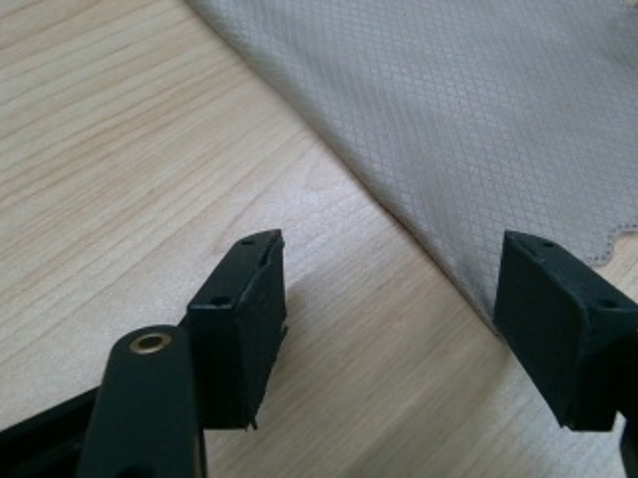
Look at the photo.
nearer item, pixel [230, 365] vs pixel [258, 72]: pixel [230, 365]
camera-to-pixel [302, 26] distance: 0.153 m
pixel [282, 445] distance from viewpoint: 0.097 m
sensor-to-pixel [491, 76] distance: 0.140 m
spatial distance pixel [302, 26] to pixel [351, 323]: 0.107 m
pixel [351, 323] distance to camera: 0.107 m
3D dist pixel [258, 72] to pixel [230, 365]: 0.107 m
